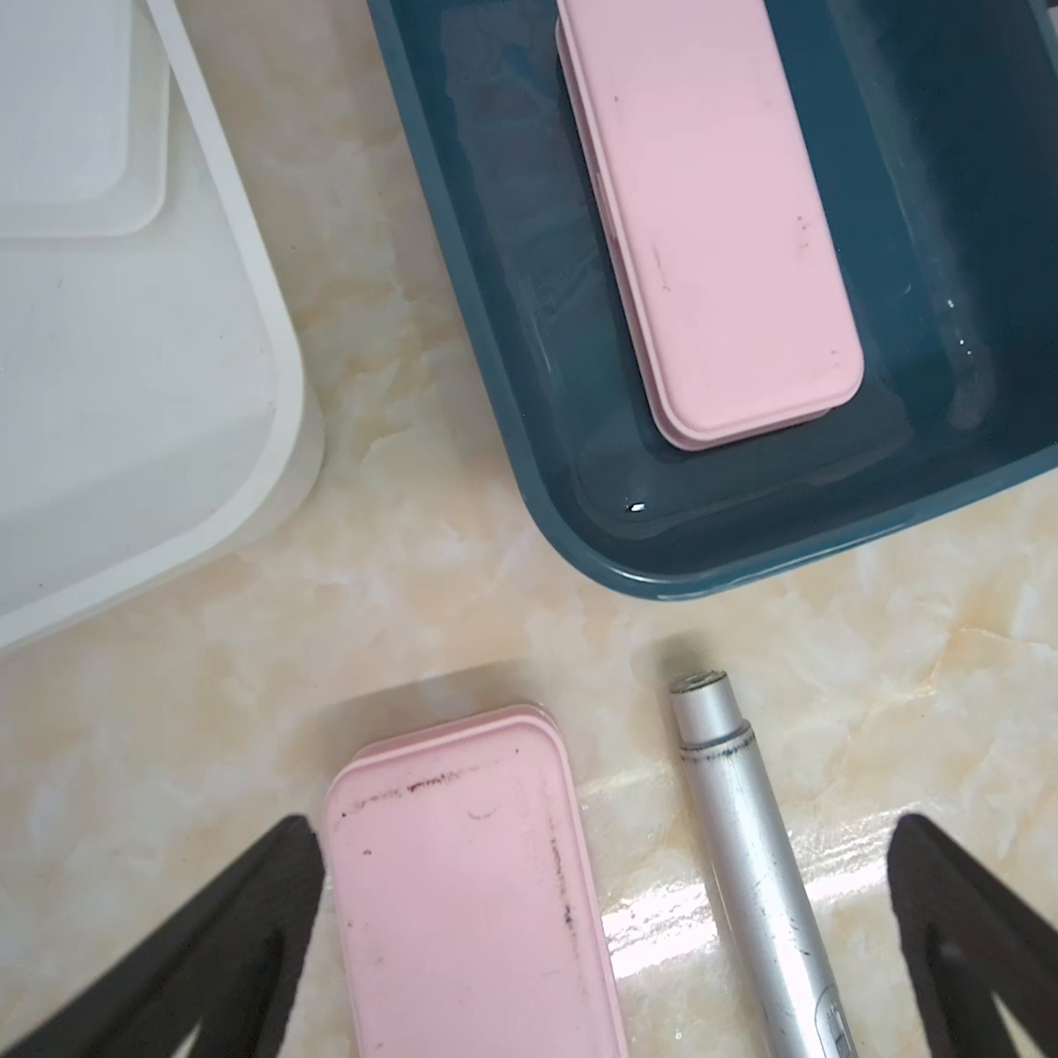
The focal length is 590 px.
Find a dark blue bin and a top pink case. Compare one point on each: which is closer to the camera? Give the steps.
Dark blue bin: pixel (999, 299), depth ≈ 26.8 cm
Top pink case: pixel (734, 299), depth ≈ 23.4 cm
Comparison: 23.4 < 26.8
Closer: top pink case
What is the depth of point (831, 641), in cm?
26.7
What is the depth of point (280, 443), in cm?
17.9
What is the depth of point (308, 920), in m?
0.092
